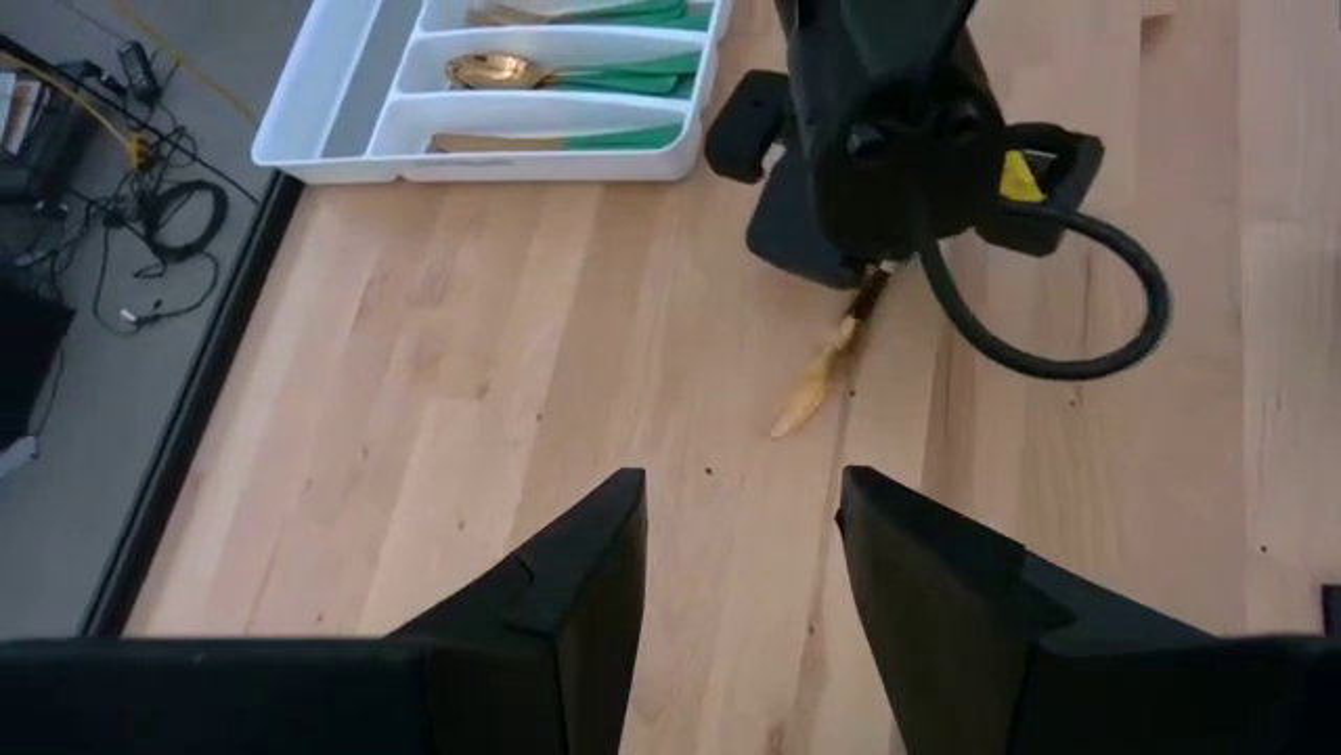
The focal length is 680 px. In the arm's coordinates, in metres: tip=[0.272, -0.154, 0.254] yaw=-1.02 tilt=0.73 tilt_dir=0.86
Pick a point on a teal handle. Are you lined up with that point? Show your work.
Teal handle: pixel (654, 137)
Where the gripper would land if it went straight down: (832, 587)
Offset right in the picture ≈ -0.098 m
Offset up in the picture ≈ 0.301 m
Picture right, in the arm's axes = (cos(yaw), sin(yaw)) = (cos(-1.02), sin(-1.02)) = (0.523, -0.852)
Picture up, in the arm's axes = (-sin(yaw), cos(yaw)) = (0.852, 0.523)
Move = offset right · picture right + offset up · picture up = -0.098 · (0.523, -0.852) + 0.301 · (0.852, 0.523) = (0.205, 0.241) m
Goal = tip + move = (0.272, -0.154) + (0.205, 0.241) = (0.477, 0.087) m
Distance to move = √(0.205² + 0.241²) = 0.316 m
Lined up (within 0.02 m)? 0.316 ≥ 0.02, so no
